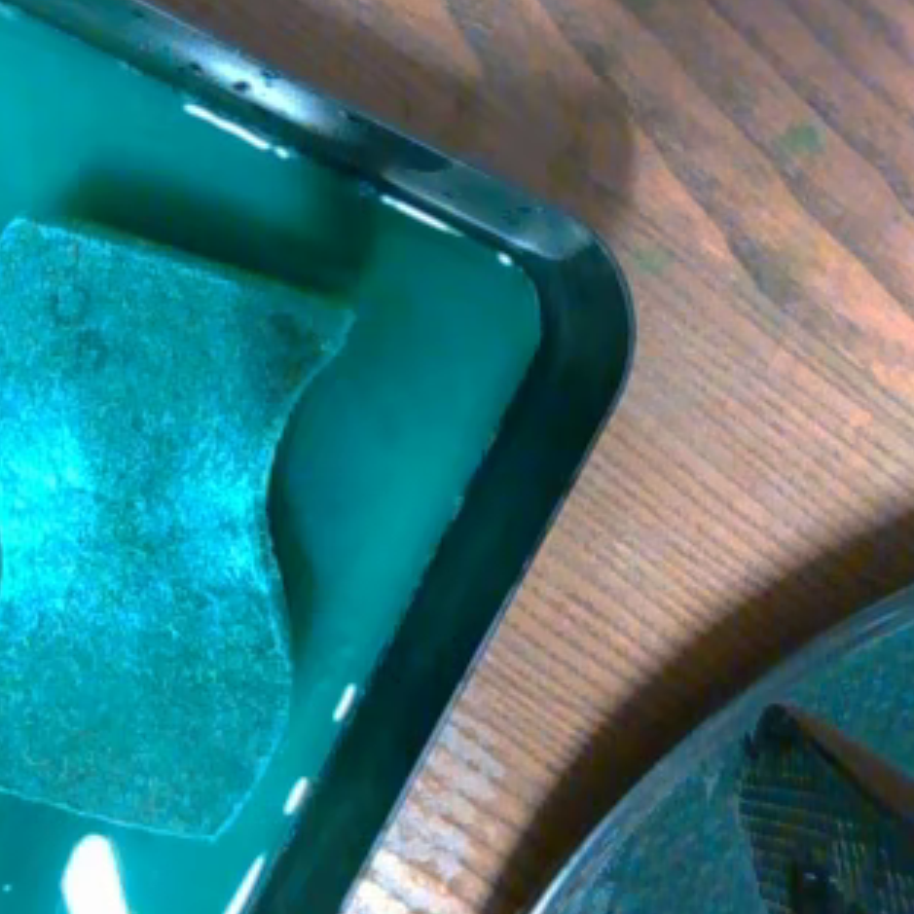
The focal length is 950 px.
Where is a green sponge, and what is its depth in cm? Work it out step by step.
Position in the image: (141, 357)
Edge pixels: (78, 811), (168, 249)
Apparent span = sqrt((168 - 78)**2 + (811 - 249)**2) = 569 px
Real span ~ 11.4 cm
Depth = focal length * real span / apparent span = 950 * 11.4 / 569 = 19.0 cm
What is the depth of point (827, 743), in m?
0.082
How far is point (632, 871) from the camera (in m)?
0.220
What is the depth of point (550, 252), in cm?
18.5
